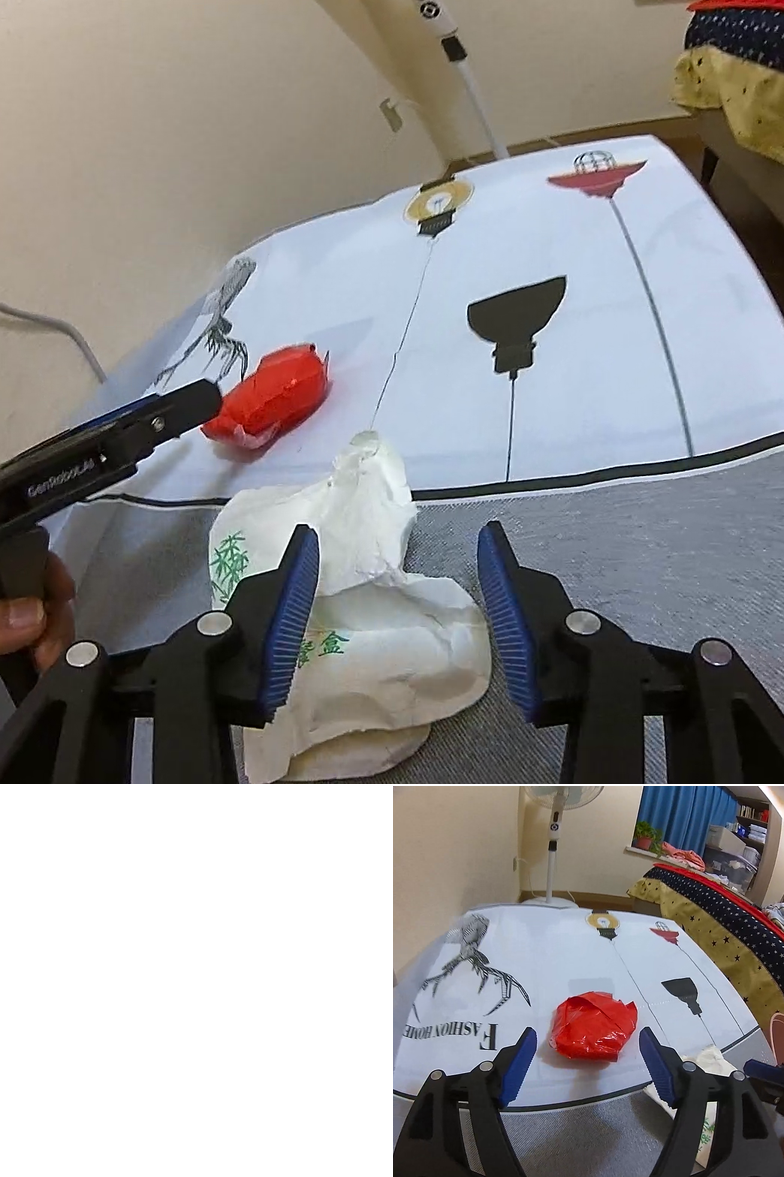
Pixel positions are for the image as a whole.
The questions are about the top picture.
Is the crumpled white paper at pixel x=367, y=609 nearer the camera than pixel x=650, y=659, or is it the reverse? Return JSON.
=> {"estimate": "pixel x=650, y=659"}
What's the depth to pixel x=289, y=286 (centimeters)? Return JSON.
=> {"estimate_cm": 38.7}
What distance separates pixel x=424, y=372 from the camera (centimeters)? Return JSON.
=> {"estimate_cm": 22.5}
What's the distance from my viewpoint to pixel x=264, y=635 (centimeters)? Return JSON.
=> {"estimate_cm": 7.6}
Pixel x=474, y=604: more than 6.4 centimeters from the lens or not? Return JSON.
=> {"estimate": true}
